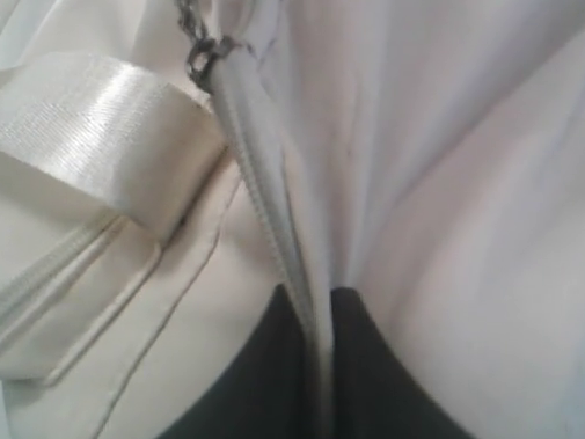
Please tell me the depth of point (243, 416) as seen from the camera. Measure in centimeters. roughly 7.5 centimeters
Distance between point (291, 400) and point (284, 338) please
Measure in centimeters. roughly 1.6 centimeters
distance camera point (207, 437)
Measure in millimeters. roughly 70 millimeters
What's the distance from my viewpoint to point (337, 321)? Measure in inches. roughly 4.0 inches
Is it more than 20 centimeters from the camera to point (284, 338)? no
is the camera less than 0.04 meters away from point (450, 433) no
